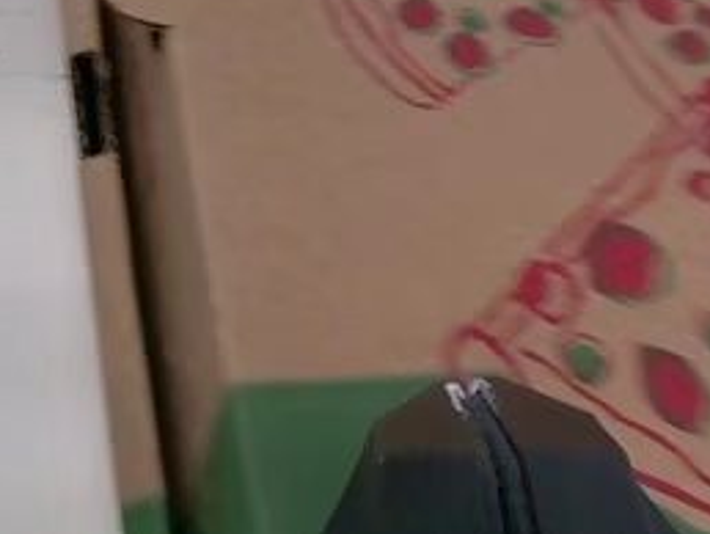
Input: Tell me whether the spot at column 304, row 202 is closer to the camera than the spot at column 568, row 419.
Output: no
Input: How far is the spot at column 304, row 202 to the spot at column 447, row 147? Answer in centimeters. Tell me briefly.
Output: Roughly 2.2 cm.
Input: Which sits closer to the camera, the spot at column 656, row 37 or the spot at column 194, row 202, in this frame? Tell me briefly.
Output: Closer: the spot at column 194, row 202
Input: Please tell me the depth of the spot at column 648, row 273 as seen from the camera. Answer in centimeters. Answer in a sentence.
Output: I'd say 13.3 cm.
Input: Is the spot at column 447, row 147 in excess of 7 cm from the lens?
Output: yes
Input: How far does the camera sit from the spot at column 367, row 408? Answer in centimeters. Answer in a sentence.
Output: I'd estimate 11.1 cm.
